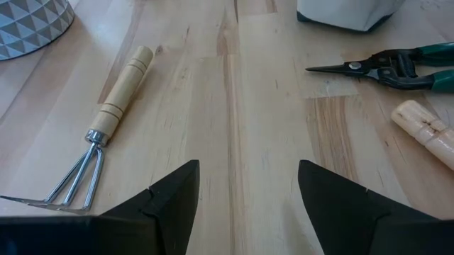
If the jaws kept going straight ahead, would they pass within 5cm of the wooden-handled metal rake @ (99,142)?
no
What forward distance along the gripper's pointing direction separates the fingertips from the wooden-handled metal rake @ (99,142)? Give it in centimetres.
6.1cm
